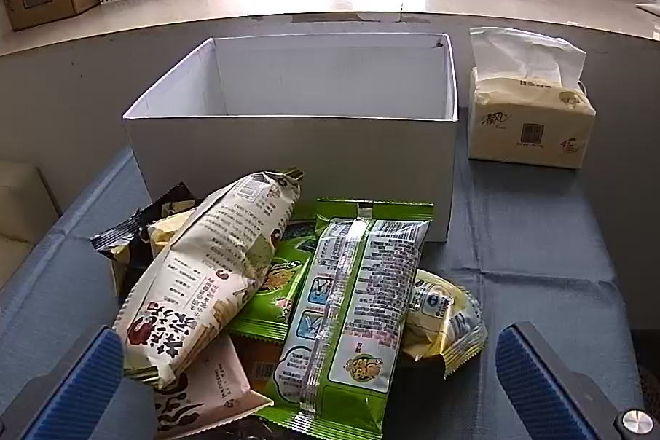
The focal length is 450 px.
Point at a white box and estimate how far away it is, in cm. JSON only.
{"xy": [388, 95], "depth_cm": 51.2}
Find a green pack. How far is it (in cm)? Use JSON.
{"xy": [328, 387], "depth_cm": 22.7}
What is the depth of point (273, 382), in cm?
24.3
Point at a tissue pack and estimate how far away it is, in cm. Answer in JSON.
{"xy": [530, 111], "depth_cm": 41.1}
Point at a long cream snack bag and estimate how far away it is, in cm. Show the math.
Position in the image: (214, 262)
Endpoints: (171, 239), (245, 301)
Size in pixels = sqrt((245 - 171)^2 + (301 - 239)^2) = 97 px
Actual size ≈ 5.7 cm
Depth = focal length * actual size / size in pixels = 450 * 5.7 / 97 = 26.4 cm
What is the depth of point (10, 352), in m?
0.32
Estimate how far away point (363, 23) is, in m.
0.53
